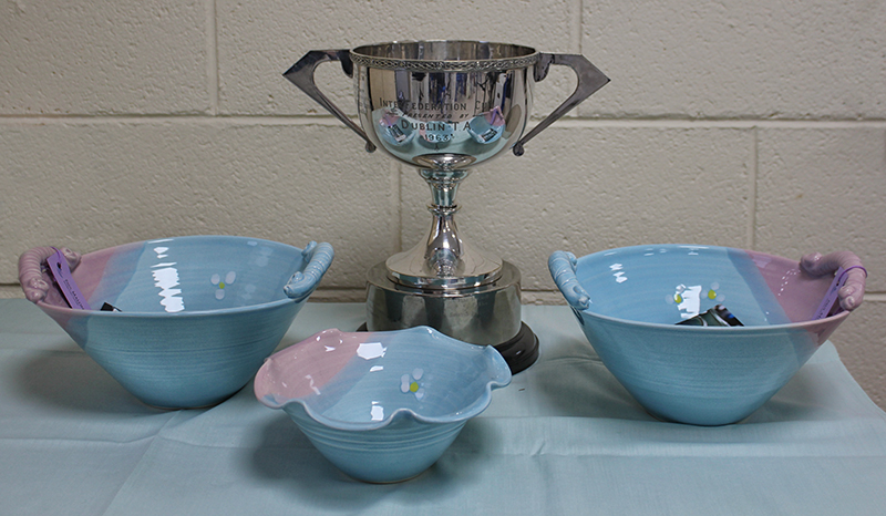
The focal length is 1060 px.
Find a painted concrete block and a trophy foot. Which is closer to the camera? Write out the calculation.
Painted concrete block: pixel (601, 193), depth: about 126.6 cm
Trophy foot: pixel (456, 312), depth: about 103.9 cm
Compare the depths: 103.9 < 126.6
Closer to the camera: trophy foot
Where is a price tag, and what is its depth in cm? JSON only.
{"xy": [67, 281], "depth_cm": 103.9}
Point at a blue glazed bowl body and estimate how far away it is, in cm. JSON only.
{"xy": [187, 311], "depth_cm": 98.1}
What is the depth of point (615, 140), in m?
1.250
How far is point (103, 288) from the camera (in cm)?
108.7
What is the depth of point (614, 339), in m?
0.930
